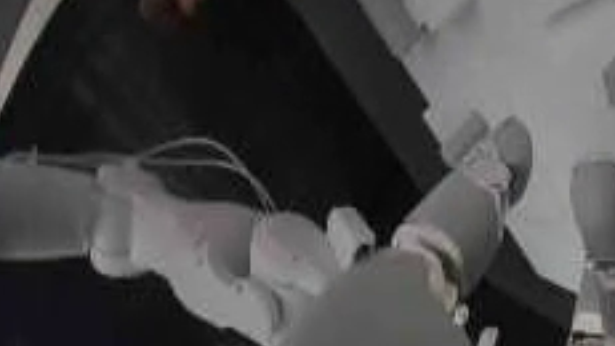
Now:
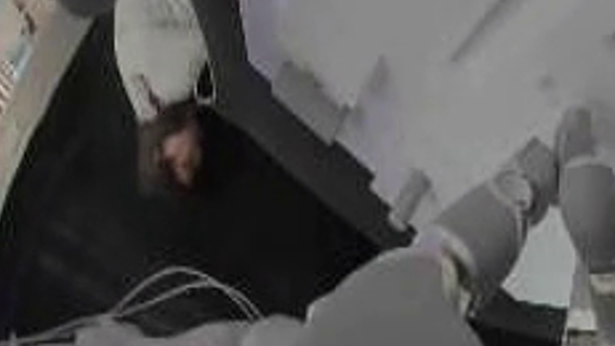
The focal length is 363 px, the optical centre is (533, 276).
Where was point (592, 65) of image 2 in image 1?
out of view
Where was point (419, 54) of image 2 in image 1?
[517, 2]
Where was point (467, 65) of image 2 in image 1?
[563, 30]
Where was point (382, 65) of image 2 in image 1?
out of view
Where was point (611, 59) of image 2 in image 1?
out of view
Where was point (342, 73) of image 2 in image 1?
out of view
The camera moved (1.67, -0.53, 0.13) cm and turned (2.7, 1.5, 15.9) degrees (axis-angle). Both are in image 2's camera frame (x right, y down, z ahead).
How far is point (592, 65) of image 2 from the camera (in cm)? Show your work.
Same point in image 1: out of view, so can't triangulate
Depth by eye ≈ 12.5 cm
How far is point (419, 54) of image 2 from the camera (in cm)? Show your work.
Same point in image 1: (517, 2)
Lens distortion: too large to triangulate
Depth by eye ≈ 16.6 cm
